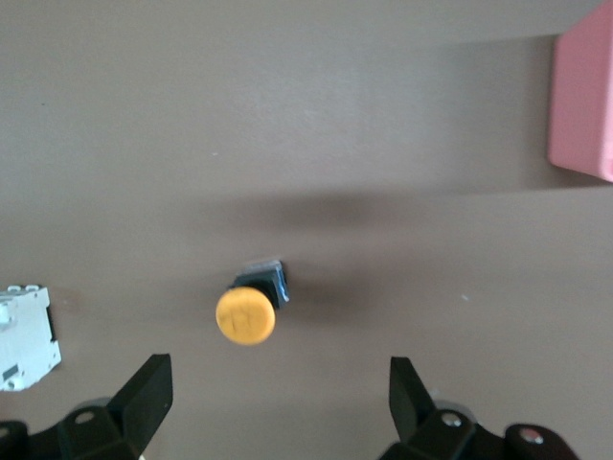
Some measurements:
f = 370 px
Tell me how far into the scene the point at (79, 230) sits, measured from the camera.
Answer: 31.8 cm
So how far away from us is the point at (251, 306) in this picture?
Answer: 23.9 cm
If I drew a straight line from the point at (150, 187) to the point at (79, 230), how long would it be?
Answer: 7.6 cm
